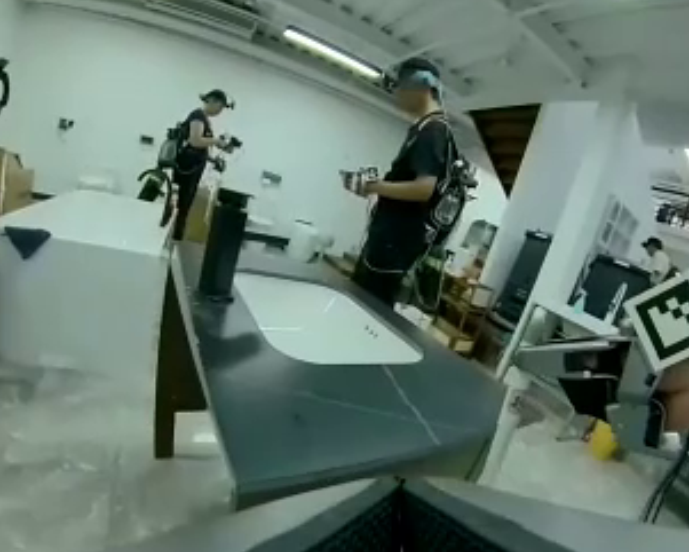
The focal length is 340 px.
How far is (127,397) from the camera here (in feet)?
4.210

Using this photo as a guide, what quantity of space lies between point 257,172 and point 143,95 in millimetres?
1783

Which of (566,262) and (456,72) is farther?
(456,72)

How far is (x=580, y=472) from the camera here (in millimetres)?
1488

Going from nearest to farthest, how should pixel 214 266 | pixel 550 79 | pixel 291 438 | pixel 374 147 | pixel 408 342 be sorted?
pixel 291 438
pixel 214 266
pixel 408 342
pixel 550 79
pixel 374 147

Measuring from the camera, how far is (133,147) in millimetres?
4060

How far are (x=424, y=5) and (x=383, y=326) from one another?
3.222m

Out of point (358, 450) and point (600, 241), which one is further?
point (600, 241)

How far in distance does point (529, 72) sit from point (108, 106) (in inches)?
189.47

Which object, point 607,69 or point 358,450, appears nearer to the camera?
point 358,450

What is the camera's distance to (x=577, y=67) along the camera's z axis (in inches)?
91.94

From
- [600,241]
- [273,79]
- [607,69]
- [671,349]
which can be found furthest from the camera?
[273,79]

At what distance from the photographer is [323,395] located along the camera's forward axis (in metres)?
0.384

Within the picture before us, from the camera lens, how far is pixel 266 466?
0.832ft

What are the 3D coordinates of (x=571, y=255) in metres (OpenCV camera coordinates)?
(1.694, -0.186, 2.283)

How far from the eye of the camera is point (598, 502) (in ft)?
4.125

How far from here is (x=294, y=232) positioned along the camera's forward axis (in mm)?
4951

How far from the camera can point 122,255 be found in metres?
1.299

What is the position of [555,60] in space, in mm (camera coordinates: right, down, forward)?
(1647, -1817, 2308)

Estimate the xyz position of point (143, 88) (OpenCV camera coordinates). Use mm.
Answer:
(-2540, -2353, 3894)

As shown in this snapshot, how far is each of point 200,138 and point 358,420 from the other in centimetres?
314.7

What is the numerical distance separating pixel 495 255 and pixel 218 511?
312.7 cm

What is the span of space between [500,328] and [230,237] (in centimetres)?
285.0
